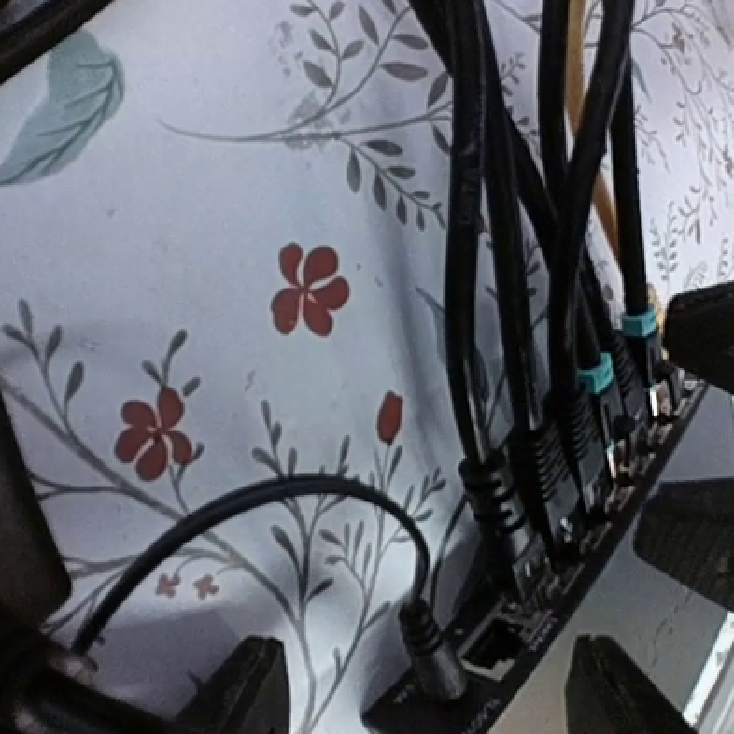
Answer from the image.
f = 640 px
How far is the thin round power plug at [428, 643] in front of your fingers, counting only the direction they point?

0.7 cm from the fingertips.

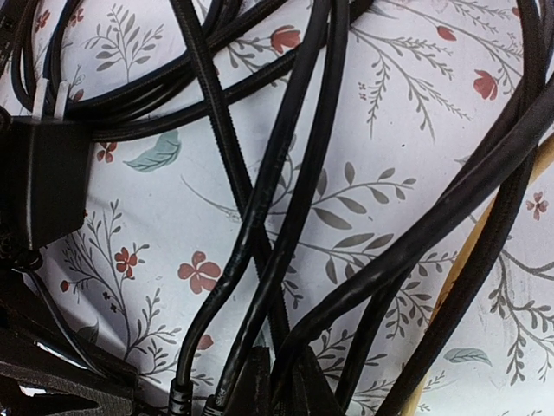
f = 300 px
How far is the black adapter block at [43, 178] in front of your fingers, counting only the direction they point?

2.3 cm from the fingertips.

